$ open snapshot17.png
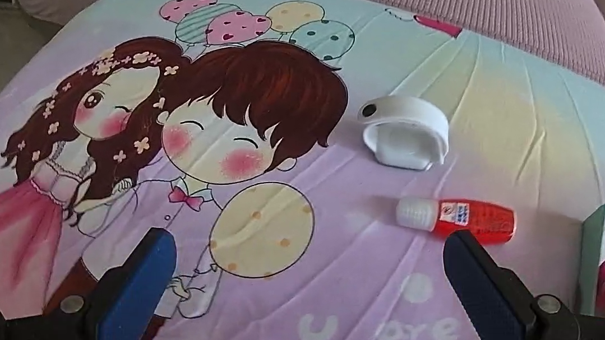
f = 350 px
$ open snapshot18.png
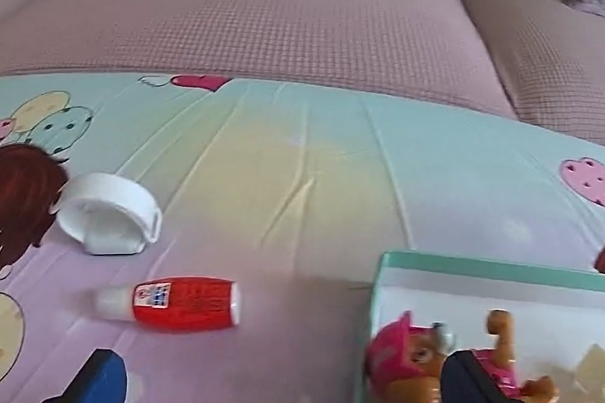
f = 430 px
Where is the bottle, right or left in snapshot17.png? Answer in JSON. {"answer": "right"}
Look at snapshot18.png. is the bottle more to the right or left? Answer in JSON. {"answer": "left"}
